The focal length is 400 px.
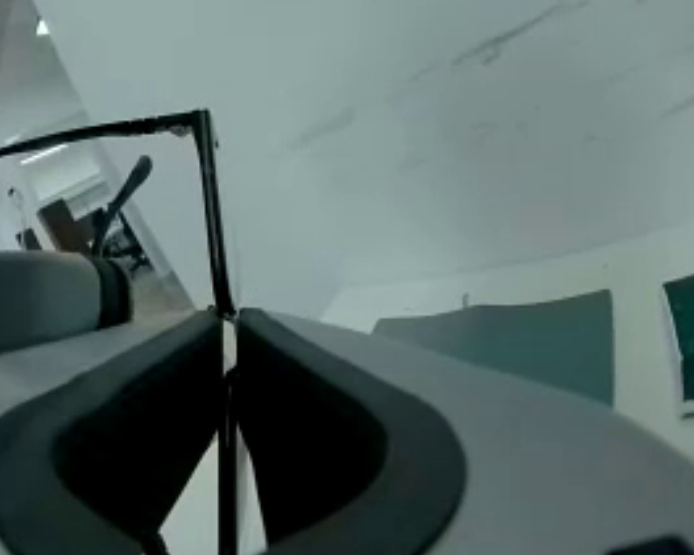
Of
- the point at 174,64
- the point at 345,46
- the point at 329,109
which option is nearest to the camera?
the point at 345,46

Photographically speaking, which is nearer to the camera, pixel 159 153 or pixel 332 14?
pixel 332 14

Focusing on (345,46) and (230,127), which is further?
(230,127)

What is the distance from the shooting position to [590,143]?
0.45 m

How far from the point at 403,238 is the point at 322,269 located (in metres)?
0.20

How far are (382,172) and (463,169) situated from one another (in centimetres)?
12.4

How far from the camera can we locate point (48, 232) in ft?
6.16

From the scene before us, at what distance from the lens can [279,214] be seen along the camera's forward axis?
30.36 inches

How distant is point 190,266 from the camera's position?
43.02 inches

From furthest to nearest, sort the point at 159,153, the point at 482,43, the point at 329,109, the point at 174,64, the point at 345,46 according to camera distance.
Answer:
the point at 159,153 > the point at 174,64 > the point at 329,109 > the point at 345,46 > the point at 482,43

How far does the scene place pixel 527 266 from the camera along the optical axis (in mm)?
578

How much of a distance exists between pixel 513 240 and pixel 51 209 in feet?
7.61

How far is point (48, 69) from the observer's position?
3051 millimetres

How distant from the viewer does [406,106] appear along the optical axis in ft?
1.70

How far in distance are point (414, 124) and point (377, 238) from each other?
21.5cm

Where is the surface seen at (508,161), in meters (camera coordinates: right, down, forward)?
(0.213, -0.135, 0.507)

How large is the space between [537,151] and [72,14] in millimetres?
1112

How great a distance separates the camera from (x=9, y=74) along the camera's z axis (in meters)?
2.71

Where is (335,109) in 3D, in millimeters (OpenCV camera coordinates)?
(-10, -249, 570)

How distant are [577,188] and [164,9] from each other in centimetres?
75.7

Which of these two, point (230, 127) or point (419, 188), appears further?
point (230, 127)

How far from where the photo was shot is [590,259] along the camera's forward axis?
516mm

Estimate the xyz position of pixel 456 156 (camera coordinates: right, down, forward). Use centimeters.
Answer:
(15.3, -15.4, 53.6)
